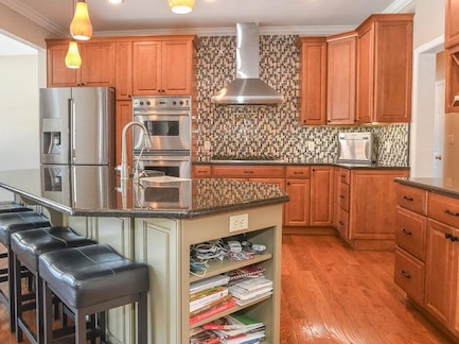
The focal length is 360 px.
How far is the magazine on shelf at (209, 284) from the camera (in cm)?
159.7
